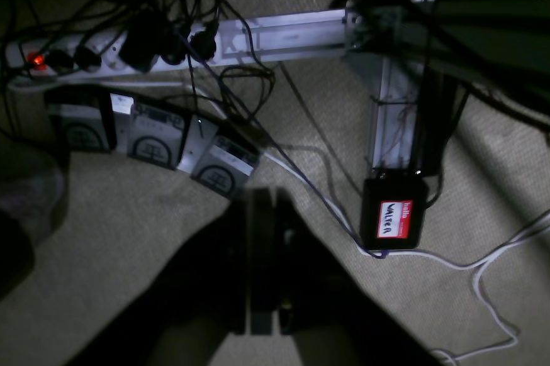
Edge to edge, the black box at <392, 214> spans 10.4 centimeters.
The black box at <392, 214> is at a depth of 58.7 centimeters.
